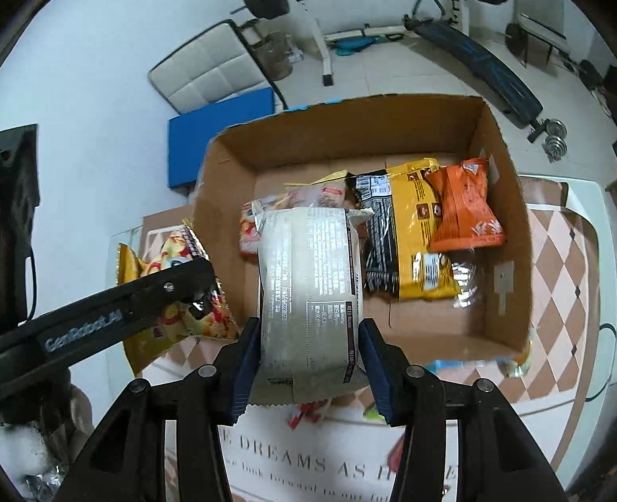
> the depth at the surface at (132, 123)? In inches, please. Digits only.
24.2
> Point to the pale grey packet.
(308, 297)
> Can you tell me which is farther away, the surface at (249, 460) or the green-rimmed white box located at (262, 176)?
not in frame
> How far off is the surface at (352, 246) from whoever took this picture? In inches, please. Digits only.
5.0
